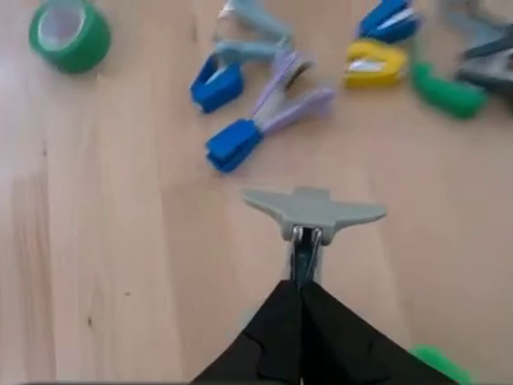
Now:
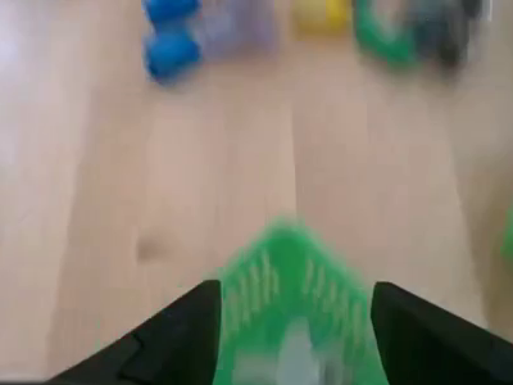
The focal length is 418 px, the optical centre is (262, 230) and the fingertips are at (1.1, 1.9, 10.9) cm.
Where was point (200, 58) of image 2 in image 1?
[261, 138]
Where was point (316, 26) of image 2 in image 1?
[367, 80]
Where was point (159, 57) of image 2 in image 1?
[220, 147]
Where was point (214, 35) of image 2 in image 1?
[268, 109]
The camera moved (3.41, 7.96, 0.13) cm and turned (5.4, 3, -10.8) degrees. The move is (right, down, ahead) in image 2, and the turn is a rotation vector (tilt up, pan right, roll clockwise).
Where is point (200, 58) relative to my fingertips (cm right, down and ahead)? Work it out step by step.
Same point in image 1: (261, 138)
Lens distortion: small
Without the rotation = (261, 138) rotated by (-5.4, -3, 10.8) degrees = (253, 178)
Disparity in y = 178 - 58 = 120 px
Pixels from centre = 178 - 230 = -52 px
Depth = (focal length * move down - pixels from centre * move ahead) / disparity = (418 * 7.96 - (-52) * 0.13) / 120 = (3327.28 - (-6.76)) / 120 = 3334.04 / 120 = 27.8 cm
Right of the camera = (x - centre x) * depth / focal length = (200 - 262) * 27.8 / 418 = -4.1 cm
Down from the camera = (y - centre y) * depth / focal length = (58 - 230) * 27.8 / 418 = -11.4 cm
From the fingertips = (right, down, depth) - fingertips = (-4.1, -11.4, 27.8) - (1.1, 1.9, 10.9) = (-5.2, -13.3, 16.9) cm
Between the fingers? no
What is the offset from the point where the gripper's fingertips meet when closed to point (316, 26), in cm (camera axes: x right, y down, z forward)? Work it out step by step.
Same point in image 1: (367, 80)
Lens distortion: small
Without the rotation = (367, 80) rotated by (-5.4, -3, 10.8) degrees = (363, 144)
Disparity in y = 144 - 26 = 118 px
Pixels from centre = 144 - 230 = -86 px
Depth = (focal length * move down - pixels from centre * move ahead) / disparity = (418 * 7.96 - (-86) * 0.13) / 118 = (3327.28 - (-11.18)) / 118 = 3338.46 / 118 = 28.3 cm
Right of the camera ≈ 3.6 cm
Down from the camera ≈ -14.0 cm
From the fingertips = (right, down, depth) - fingertips = (3.6, -14.0, 28.3) - (1.1, 1.9, 10.9) = (2.5, -15.9, 17.4) cm
Between the fingers? no
